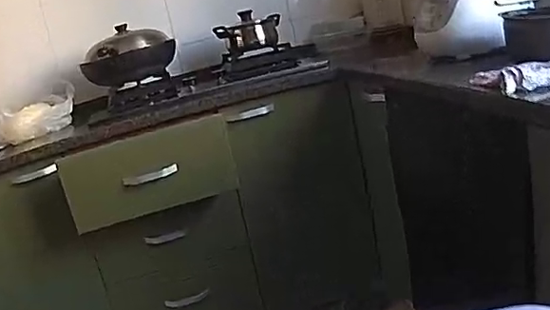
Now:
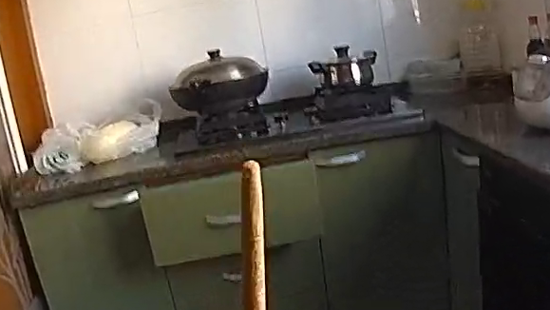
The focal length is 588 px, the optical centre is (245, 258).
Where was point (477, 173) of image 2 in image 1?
[384, 108]
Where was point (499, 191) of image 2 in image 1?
[405, 115]
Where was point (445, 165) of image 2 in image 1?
[354, 109]
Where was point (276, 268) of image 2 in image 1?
[197, 226]
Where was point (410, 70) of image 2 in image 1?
[315, 32]
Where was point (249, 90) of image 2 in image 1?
[157, 58]
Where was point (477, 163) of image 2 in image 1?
[383, 97]
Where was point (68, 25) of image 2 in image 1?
out of view
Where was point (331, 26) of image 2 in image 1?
out of view
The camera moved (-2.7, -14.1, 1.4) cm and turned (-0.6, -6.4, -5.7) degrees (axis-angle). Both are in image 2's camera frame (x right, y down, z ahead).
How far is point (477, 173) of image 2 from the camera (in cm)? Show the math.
Same point in image 1: (384, 108)
Lens distortion: too large to triangulate
Depth ≈ 137.1 cm
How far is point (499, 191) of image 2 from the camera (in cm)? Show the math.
Same point in image 1: (405, 115)
Lens distortion: too large to triangulate
Depth ≈ 125.6 cm
